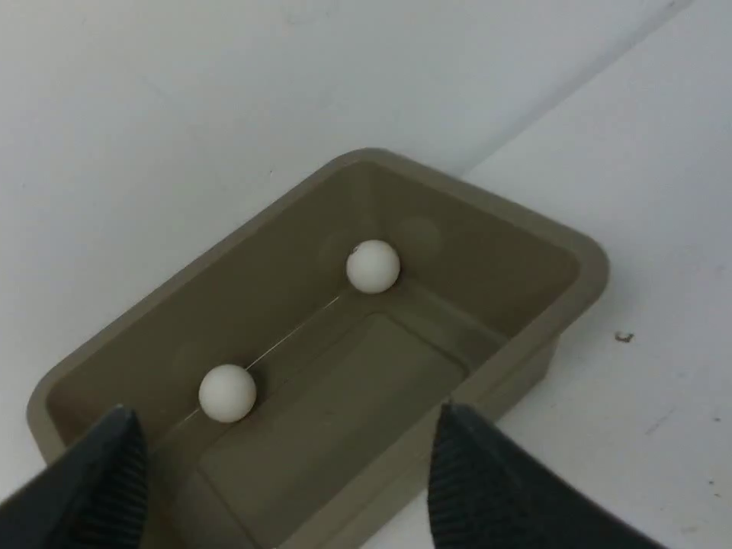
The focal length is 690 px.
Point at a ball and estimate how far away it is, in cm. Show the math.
Pixel: (227, 390)
Opposite edges: (214, 420), (240, 367)
Span in the image = sqrt((240 - 214)^2 + (420 - 367)^2) = 59 px
Physical span ≈ 4.0 cm
Distance = focal length * physical span / span in the image = 690 * 4.0 / 59 = 46.8 cm
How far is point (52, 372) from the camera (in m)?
0.448
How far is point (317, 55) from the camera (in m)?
0.462
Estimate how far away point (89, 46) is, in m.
0.383
